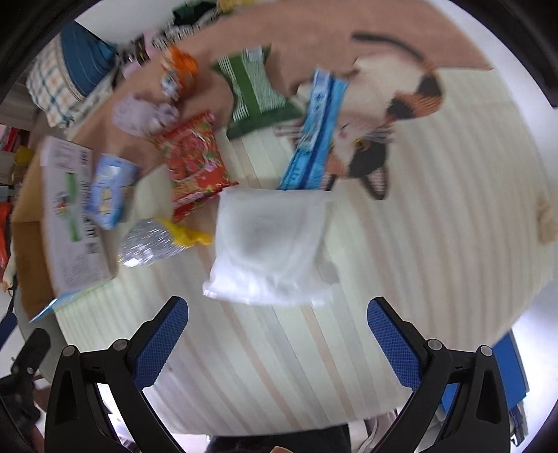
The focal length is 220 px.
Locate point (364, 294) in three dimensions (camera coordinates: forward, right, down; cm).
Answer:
(22.8, 10.1, 6.7)

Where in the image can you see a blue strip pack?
(316, 132)

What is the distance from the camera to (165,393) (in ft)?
0.831

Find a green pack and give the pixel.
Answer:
(256,91)

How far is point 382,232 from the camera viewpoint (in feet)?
0.734

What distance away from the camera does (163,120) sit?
190 mm

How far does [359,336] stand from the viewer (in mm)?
230

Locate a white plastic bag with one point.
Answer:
(272,244)

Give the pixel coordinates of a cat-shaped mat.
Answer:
(387, 115)

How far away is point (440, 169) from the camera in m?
0.213

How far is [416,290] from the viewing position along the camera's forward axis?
225 mm

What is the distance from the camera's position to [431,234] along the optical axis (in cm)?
22.0

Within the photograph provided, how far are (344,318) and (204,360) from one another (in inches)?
7.48

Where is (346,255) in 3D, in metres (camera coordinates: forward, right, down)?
(0.227, 0.076, 0.021)

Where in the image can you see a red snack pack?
[194, 157]

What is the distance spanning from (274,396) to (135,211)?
31.4 cm

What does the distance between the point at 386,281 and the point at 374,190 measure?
10.7cm

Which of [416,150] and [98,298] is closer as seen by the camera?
[416,150]

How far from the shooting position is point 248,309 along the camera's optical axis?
0.235 metres

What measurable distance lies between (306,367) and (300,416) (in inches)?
4.26
